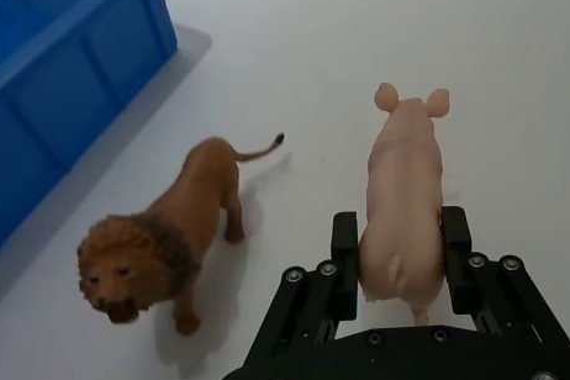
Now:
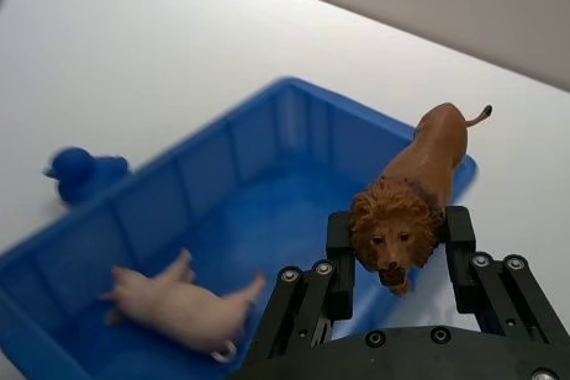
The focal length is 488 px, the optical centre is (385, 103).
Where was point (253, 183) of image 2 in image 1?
out of view
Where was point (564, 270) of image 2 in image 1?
[313, 55]
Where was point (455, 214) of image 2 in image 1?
on the gripper
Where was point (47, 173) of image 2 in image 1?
out of view
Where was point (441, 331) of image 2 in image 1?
on the gripper
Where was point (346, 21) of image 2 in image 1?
out of view
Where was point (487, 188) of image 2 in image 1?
out of view
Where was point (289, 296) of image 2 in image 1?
on the gripper
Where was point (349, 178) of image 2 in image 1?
[57, 16]
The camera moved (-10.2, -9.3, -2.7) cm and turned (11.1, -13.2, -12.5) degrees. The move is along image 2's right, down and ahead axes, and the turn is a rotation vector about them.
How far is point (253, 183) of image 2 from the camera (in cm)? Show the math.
In image 1: out of view, so can't triangulate
Depth by eye ≈ 39.6 cm
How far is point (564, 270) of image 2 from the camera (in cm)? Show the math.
In image 1: (313, 55)
Lens distortion: small
Corrected for the turn = (313, 55) rotated by (-11.1, 13.2, 12.5) degrees = (427, 147)
Shift in x = 427 - 564 = -137 px
Pixels from centre = 427 - 385 = 42 px
Depth = (focal length × move right - pixels from centre × move ahead) / shift = (488 × (-10.2) - 42 × (-2.7)) / (-137) = (-4977.6 - (-113.4)) / (-137) = -4864.2 / (-137) = 35.5 cm
